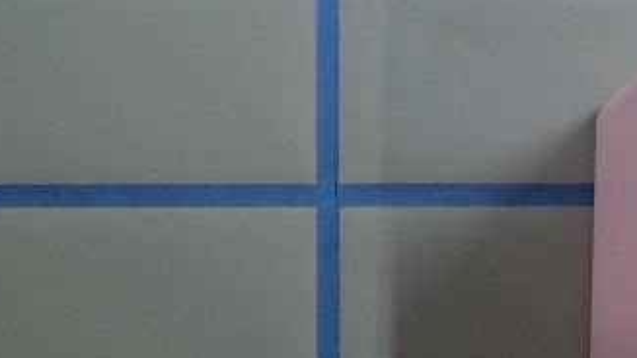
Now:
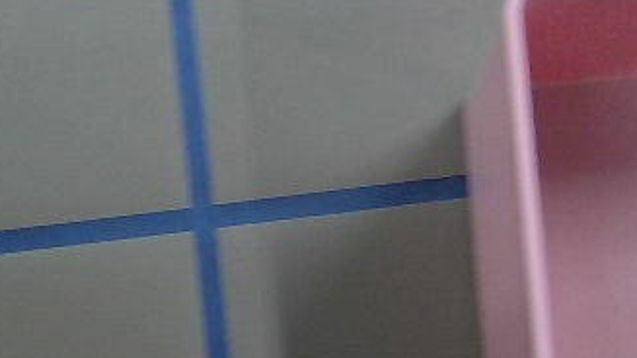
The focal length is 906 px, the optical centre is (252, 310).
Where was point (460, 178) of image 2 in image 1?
[588, 186]
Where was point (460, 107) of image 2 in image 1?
[596, 116]
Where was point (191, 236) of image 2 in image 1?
[314, 212]
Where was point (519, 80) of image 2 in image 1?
out of view
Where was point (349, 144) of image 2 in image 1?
[481, 139]
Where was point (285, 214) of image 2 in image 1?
[409, 201]
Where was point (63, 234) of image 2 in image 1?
[187, 195]
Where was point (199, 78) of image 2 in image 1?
[340, 55]
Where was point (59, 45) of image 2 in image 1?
[204, 5]
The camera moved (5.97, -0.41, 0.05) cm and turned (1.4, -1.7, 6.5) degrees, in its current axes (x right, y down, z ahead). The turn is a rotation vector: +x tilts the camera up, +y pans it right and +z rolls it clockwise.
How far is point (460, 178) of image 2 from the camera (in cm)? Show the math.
Same point in image 1: (588, 186)
Lens distortion: small
Corrected for the turn = (588, 186) rotated by (-1.4, 1.7, -6.5) degrees = (602, 168)
Disparity in x = 602 − 460 = 142 px
Pixels from centre = 602 − 252 = 350 px
Depth = (focal length × move right − pixels from centre × move ahead) / disparity = (906 × 5.97 − 350 × 0.05) / 142 = (5408.82 − 17.5) / 142 = 5391.32 / 142 = 38.0 cm
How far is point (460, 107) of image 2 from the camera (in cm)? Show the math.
Same point in image 1: (596, 116)
Lens distortion: small
Corrected for the turn = (596, 116) rotated by (-1.4, 1.7, -6.5) degrees = (602, 98)
Disparity in x = 602 − 460 = 142 px
Pixels from centre = 602 − 252 = 350 px
Depth = (focal length × move right − pixels from centre × move ahead) / disparity = (906 × 5.97 − 350 × 0.05) / 142 = (5408.82 − 17.5) / 142 = 5391.32 / 142 = 38.0 cm
